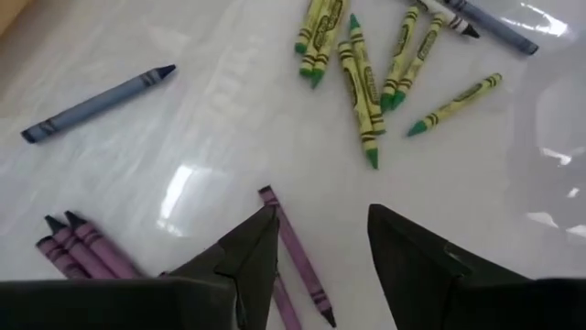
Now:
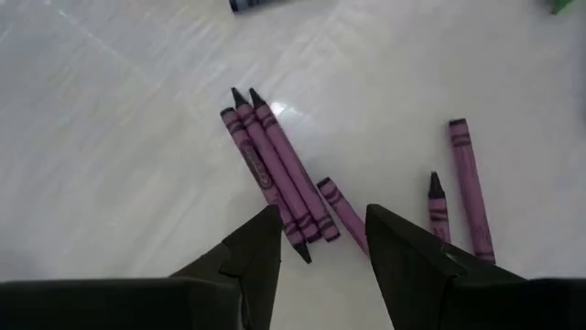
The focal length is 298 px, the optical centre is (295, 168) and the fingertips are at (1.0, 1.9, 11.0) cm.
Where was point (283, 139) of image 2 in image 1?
[110, 250]
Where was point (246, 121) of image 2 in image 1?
[67, 245]
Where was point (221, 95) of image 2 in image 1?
[35, 227]
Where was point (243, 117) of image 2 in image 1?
[62, 242]
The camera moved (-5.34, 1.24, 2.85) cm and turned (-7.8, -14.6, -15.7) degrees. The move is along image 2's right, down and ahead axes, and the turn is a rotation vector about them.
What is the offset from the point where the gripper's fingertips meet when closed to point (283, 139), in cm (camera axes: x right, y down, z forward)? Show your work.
Same point in image 1: (110, 250)
Lens distortion: small
Corrected for the turn = (110, 250) rotated by (7.8, 14.6, 15.7) degrees = (196, 165)
Disparity in x = 196 - 283 = -87 px
Pixels from centre = 196 - 295 = -99 px
Depth = (focal length × move right - pixels from centre × move ahead) / disparity = (298 × (-5.34) - (-99) × 2.85) / (-87) = (-1591.32 - (-282.15)) / (-87) = -1309.17 / (-87) = 15.0 cm
Right of the camera = (x - centre x) × depth / focal length = (283 - 295) × 15.0 / 298 = -0.6 cm
Down from the camera = (y - centre y) × depth / focal length = (139 - 168) × 15.0 / 298 = -1.5 cm
From the fingertips = (right, down, depth) - fingertips = (-0.6, -1.5, 15.0) - (1.0, 1.9, 11.0) = (-1.6, -3.4, 4.0) cm
Is that point where the fingertips would close? no
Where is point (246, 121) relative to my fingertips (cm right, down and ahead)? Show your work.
Same point in image 1: (67, 245)
Lens distortion: small
Corrected for the turn = (67, 245) rotated by (7.8, 14.6, 15.7) degrees = (166, 151)
Disparity in x = 166 - 246 = -80 px
Pixels from centre = 166 - 295 = -129 px
Depth = (focal length × move right - pixels from centre × move ahead) / disparity = (298 × (-5.34) - (-129) × 2.85) / (-80) = (-1591.32 - (-367.65)) / (-80) = -1223.67 / (-80) = 15.3 cm
Right of the camera = (x - centre x) × depth / focal length = (246 - 295) × 15.3 / 298 = -2.5 cm
Down from the camera = (y - centre y) × depth / focal length = (121 - 168) × 15.3 / 298 = -2.4 cm
From the fingertips = (right, down, depth) - fingertips = (-2.5, -2.4, 15.3) - (1.0, 1.9, 11.0) = (-3.5, -4.3, 4.3) cm
Is that point where the fingertips would close? no
